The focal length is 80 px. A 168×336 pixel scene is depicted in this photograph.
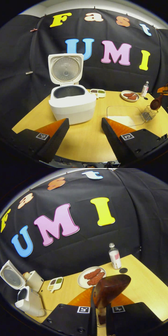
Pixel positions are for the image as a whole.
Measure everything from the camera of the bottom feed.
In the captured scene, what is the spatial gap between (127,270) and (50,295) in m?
0.59

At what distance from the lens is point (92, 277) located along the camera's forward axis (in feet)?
1.47

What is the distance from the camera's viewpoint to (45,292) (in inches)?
19.12

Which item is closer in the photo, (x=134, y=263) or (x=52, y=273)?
(x=134, y=263)

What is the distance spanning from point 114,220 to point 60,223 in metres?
0.45

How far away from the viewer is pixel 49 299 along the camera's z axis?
0.40 m

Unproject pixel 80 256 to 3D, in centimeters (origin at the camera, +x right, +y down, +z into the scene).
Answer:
(-3.2, 4.7, 65.0)

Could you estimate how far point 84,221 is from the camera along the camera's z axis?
1.780ft

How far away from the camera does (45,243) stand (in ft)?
1.93

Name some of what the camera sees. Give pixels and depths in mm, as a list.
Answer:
- plate (82, 282): 446 mm

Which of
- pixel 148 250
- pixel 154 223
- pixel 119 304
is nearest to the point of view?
pixel 119 304

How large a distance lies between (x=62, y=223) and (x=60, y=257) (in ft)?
1.06

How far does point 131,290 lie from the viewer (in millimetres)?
250

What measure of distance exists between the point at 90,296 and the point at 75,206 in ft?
2.10

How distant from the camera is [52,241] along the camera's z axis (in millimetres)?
588

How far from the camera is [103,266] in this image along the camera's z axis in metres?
0.52

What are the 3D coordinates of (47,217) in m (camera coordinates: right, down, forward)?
(-0.327, -0.321, 0.506)

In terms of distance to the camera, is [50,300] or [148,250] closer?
[50,300]
